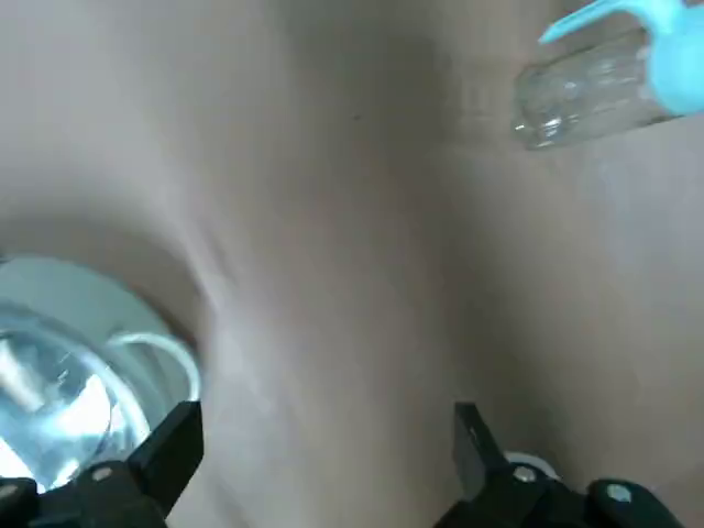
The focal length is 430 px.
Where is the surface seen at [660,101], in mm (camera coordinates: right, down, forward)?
(208, -114, 287)

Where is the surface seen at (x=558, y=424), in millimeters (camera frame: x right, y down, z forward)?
(243, 183, 504)

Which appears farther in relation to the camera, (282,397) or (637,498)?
(282,397)

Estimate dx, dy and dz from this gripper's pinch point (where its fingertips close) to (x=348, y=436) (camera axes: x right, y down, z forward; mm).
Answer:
(2, 122, 286)

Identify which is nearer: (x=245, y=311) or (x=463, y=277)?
(x=245, y=311)

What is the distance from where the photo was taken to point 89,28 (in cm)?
33.7

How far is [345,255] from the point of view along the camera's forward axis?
16.29 inches

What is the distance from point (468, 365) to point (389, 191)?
0.207m

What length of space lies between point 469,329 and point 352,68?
286 millimetres

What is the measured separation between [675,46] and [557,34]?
99 millimetres

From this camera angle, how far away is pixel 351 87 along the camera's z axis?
392mm

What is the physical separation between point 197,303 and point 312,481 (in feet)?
0.722

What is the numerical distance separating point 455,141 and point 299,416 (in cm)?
31.6

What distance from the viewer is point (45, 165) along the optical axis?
1.126 feet

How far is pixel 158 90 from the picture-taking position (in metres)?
0.355

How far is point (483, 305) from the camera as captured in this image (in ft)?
1.500

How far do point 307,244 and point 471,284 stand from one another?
0.178 m

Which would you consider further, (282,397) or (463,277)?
(463,277)

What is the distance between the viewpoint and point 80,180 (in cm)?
35.1

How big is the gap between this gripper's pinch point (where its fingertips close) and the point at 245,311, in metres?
0.260

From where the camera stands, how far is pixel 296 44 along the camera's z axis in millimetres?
376

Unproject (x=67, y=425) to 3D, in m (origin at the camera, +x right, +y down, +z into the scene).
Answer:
(-0.238, 0.129, 0.352)

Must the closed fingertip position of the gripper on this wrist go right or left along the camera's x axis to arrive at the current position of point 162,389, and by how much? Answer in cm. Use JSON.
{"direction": "left", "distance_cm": 14.1}

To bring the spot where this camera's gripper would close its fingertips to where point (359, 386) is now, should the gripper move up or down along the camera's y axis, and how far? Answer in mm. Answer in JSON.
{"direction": "down", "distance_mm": 69}

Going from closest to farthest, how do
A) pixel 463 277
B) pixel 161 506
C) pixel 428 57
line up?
1. pixel 161 506
2. pixel 428 57
3. pixel 463 277

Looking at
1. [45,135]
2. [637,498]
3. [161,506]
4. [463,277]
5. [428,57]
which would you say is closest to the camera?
[637,498]

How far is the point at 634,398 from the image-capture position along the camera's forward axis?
528mm
